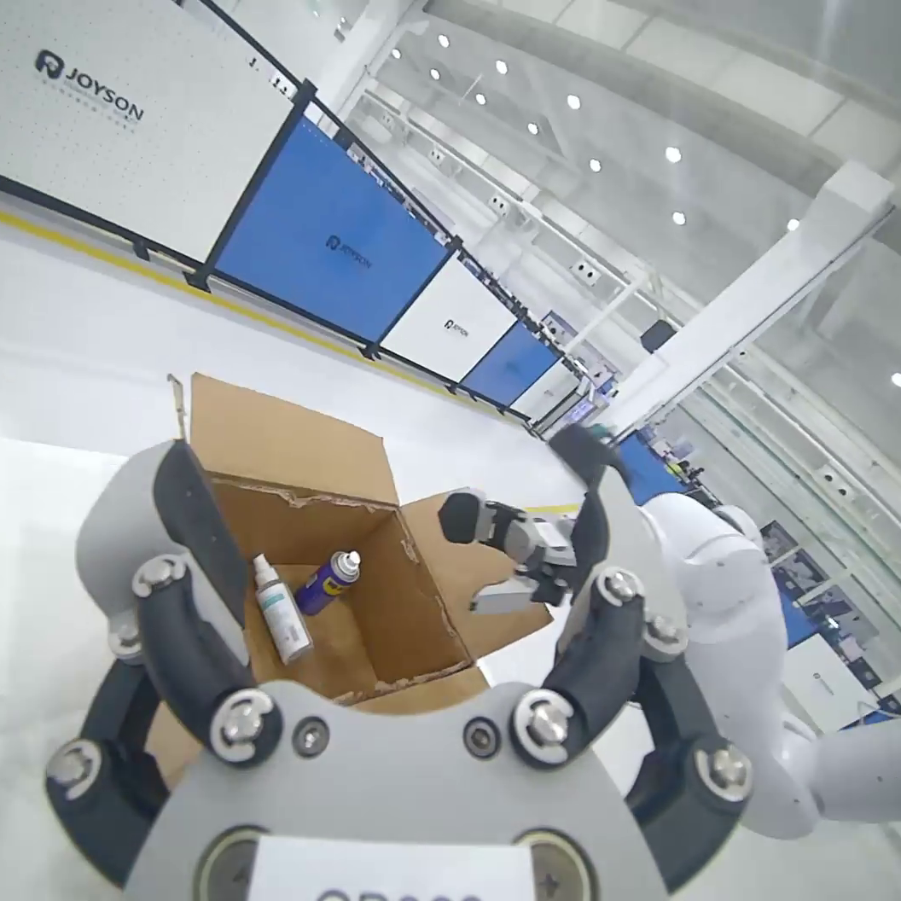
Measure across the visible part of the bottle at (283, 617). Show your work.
True size ≈ 13.7 cm
Opposite edges: (258, 555), (299, 656)
Size in pixels = √((299 − 258)² + (656 − 555)²) = 109 px
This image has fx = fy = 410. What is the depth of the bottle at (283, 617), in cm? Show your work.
Distance = focal length × true size ÷ size in pixels = 410 × 13.7 ÷ 109 = 51.5 cm
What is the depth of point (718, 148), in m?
5.941
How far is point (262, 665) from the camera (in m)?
0.462
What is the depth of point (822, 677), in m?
5.034
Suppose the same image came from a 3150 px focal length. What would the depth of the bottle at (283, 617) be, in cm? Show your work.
Distance = focal length × true size ÷ size in pixels = 3150 × 13.7 ÷ 109 = 395.9 cm
